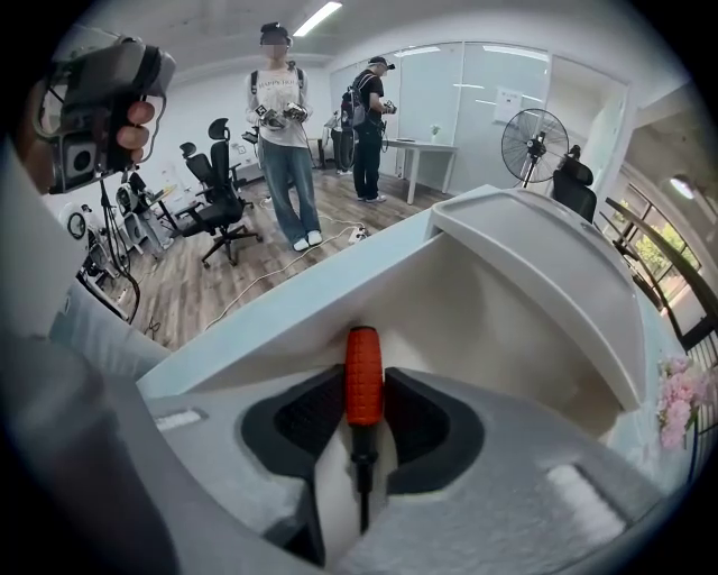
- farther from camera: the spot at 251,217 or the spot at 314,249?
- The spot at 251,217.
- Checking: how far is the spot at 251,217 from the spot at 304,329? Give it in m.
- 2.73 meters.
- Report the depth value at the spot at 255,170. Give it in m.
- 3.33 meters.
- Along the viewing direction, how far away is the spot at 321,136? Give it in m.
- 3.26 meters.
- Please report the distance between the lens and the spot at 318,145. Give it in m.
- 3.38 meters.
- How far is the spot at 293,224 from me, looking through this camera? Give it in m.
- 1.37 meters.
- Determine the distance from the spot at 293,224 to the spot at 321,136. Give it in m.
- 3.60 meters.
